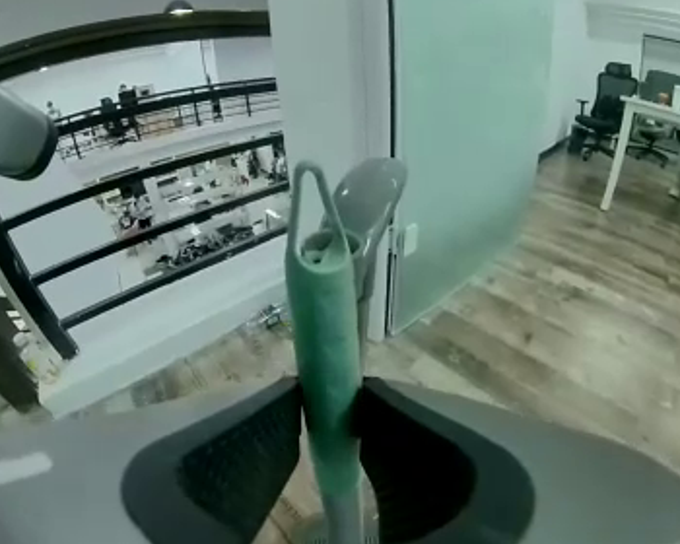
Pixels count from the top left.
Question: How much distance separates the camera from the spot at column 570, row 53? I need it in m.
Answer: About 2.425 metres.

Question: Could you work out the distance between the spot at column 570, row 313 and the spot at column 119, row 348? I need it in m.
Answer: About 1.591 metres.

Question: the depth at the spot at column 449, row 327? I need it in m.
Answer: About 0.978 metres.

Question: Would you say the spot at column 119, row 348 or the green handle seen at column 329, row 374 is farther from the camera?
Answer: The spot at column 119, row 348, it's more distant.

Question: What's the distance between the green handle seen at column 329, row 374 and the spot at column 570, row 53? I need it in m.
Answer: roughly 4.479 metres

Question: please estimate depth for the spot at column 313, row 440
I need it in m.
Answer: 0.112 metres, roughly.

Question: Which is closer to where the photo was taken from, the spot at column 570, row 313 or the spot at column 564, row 57?
Answer: The spot at column 570, row 313, by the look of it.

